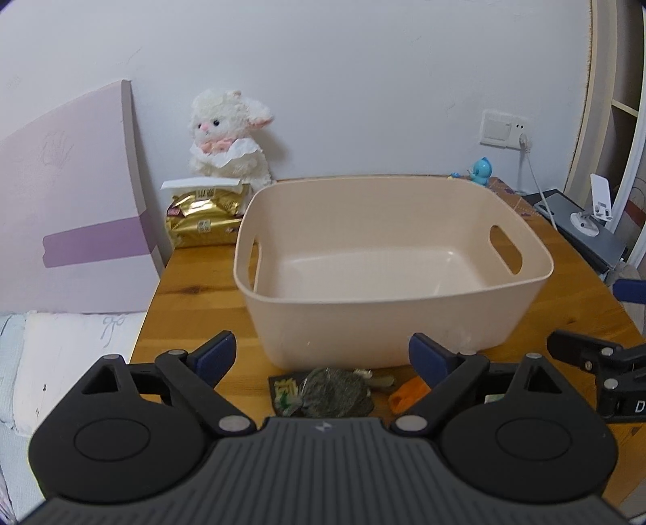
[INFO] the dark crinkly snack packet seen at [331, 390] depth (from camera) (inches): 9.3
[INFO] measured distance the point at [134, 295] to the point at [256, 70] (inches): 23.1
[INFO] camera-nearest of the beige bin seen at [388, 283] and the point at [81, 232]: beige bin seen at [388, 283]
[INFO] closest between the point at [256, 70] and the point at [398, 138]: point at [256, 70]
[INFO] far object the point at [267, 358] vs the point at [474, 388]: point at [267, 358]
